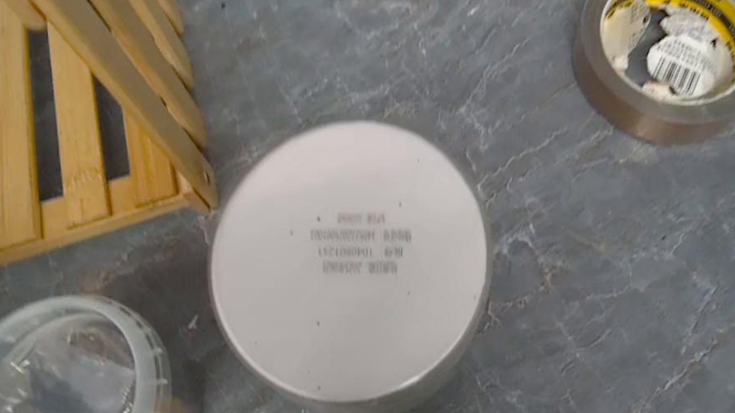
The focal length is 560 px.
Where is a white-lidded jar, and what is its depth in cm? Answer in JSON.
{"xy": [353, 252], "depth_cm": 16.9}
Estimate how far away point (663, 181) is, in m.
0.287
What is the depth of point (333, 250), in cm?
16.9
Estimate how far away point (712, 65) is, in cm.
30.4
